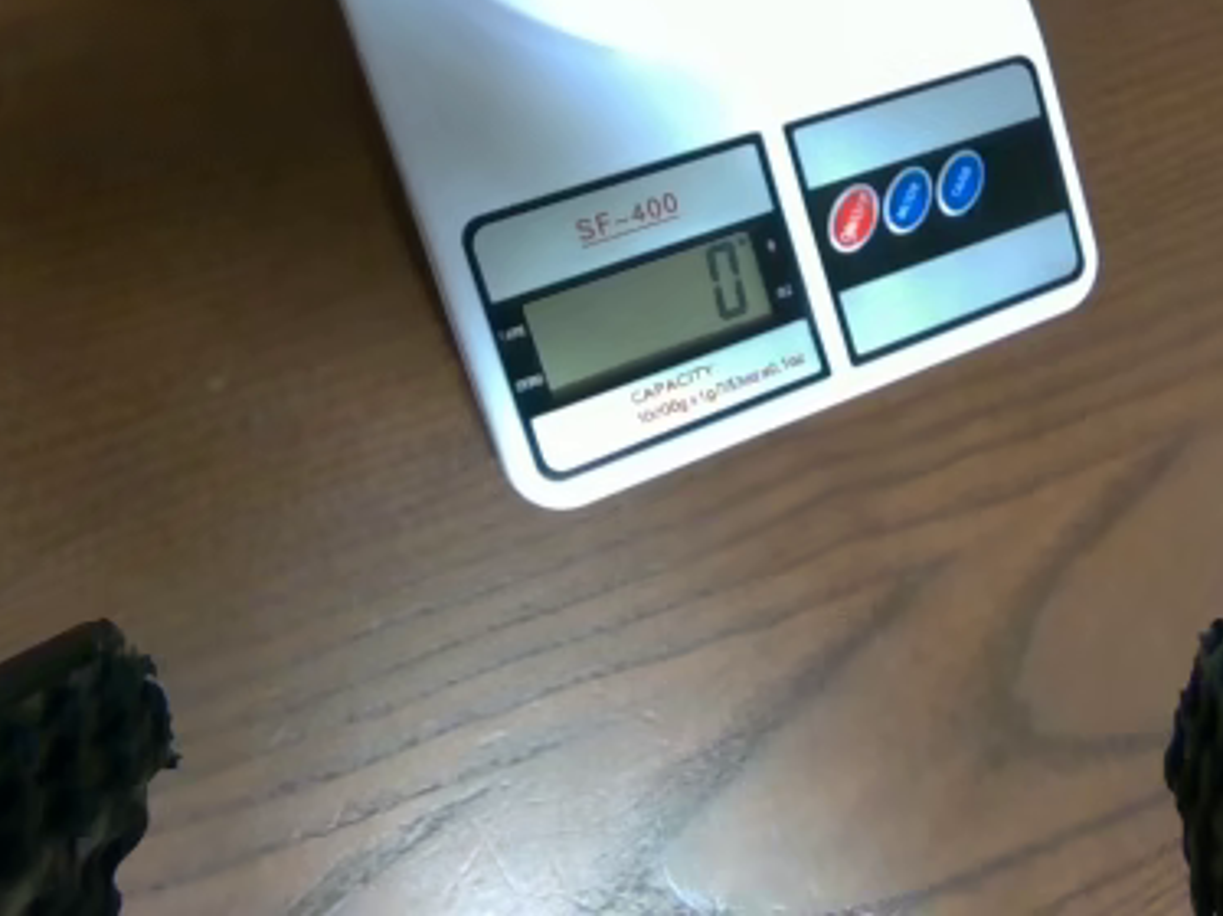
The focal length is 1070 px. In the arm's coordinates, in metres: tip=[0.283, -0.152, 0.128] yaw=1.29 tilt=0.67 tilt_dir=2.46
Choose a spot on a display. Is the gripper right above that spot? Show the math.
Display: pixel (678, 299)
Going straight down, the gripper lands at: (481, 578)
Error right in the picture ≈ 0.036 m
Error up in the picture ≈ 0.058 m
Picture right, in the arm's axes = (cos(yaw), sin(yaw)) = (cos(1.29), sin(1.29)) = (0.277, 0.961)
Picture up, in the arm's axes = (-sin(yaw), cos(yaw)) = (-0.961, 0.277)
Move = error right × picture right + error up × picture up = 0.036 × (0.277, 0.961) + 0.058 × (-0.961, 0.277) = (-0.046, 0.051) m
New position = tip + move = (0.283, -0.152) + (-0.046, 0.051) = (0.237, -0.101) m
Length of the move = √((-0.046)² + 0.051²) = 0.069 m
Lined up (within 0.02 m)? 0.069 ≥ 0.02, so no
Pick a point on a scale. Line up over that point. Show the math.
Scale: pixel (721, 112)
Going straight down, the gripper lands at: (481, 578)
Error right in the picture ≈ 0.044 m
Error up in the picture ≈ 0.098 m
Picture right, in the arm's axes = (cos(yaw), sin(yaw)) = (cos(1.29), sin(1.29)) = (0.277, 0.961)
Picture up, in the arm's axes = (-sin(yaw), cos(yaw)) = (-0.961, 0.277)
Move = error right × picture right + error up × picture up = 0.044 × (0.277, 0.961) + 0.098 × (-0.961, 0.277) = (-0.082, 0.069) m
New position = tip + move = (0.283, -0.152) + (-0.082, 0.069) = (0.201, -0.083) m
Length of the move = √((-0.082)² + 0.069²) = 0.107 m
Already lined up (within 0.02 m)? 0.107 ≥ 0.02, so no
